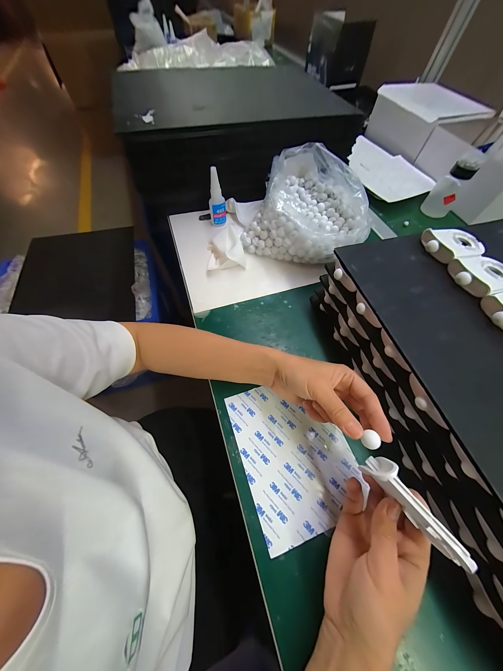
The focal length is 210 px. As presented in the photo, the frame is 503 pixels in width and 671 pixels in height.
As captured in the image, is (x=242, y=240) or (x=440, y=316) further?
(x=242, y=240)

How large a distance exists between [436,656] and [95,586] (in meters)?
0.314

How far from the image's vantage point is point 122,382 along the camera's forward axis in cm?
90.4

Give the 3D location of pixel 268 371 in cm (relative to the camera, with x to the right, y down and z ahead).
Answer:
(2.0, 4.4, 26.0)

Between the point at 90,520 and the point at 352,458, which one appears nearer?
the point at 90,520

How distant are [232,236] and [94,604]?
49.8 centimetres

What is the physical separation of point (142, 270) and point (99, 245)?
0.737ft

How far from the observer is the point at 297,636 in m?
0.201

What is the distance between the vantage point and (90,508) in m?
0.195

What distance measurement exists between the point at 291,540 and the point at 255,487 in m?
0.061

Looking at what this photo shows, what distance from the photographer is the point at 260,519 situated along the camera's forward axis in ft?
0.789

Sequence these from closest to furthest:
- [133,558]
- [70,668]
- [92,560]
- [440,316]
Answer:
[70,668], [92,560], [133,558], [440,316]

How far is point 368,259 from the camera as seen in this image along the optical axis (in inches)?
11.56

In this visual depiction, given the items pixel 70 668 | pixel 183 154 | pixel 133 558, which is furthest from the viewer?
pixel 183 154

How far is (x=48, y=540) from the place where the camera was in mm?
166

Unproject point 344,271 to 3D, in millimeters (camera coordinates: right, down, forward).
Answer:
(129, -88, 297)

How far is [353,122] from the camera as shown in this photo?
464mm

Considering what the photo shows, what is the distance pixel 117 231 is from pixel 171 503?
0.957 meters

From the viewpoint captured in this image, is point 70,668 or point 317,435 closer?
point 70,668

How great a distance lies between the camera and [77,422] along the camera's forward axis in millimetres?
225

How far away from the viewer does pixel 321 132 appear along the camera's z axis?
1.520ft

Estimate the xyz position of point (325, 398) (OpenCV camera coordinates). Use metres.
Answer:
(0.074, 0.063, 0.216)

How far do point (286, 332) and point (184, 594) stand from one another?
1.244 feet
